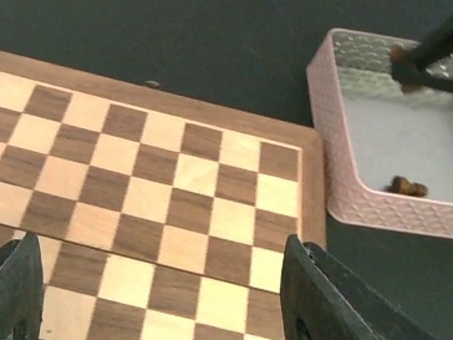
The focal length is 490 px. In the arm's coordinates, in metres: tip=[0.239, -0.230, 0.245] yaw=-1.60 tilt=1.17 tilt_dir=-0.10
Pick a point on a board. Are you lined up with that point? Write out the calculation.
Board: at (163, 201)
Where the gripper would land, going straight down: below the image
Gap right in the image ≈ 0.033 m
Gap up in the image ≈ 0.132 m
Image right, in the arm's axes = (cos(yaw), sin(yaw)) = (cos(-1.60), sin(-1.60)) = (-0.029, -1.000)
Image up, in the arm's axes = (-sin(yaw), cos(yaw)) = (1.000, -0.029)
Move = gap right * image right + gap up * image up = 0.033 * (-0.029, -1.000) + 0.132 * (1.000, -0.029) = (0.131, -0.037) m
New position = tip + move = (0.239, -0.230) + (0.131, -0.037) = (0.370, -0.267) m
Length of the move = sqrt(0.131^2 + (-0.037)^2) = 0.136 m
Lined up (within 0.02 m)? 0.136 >= 0.02, so no
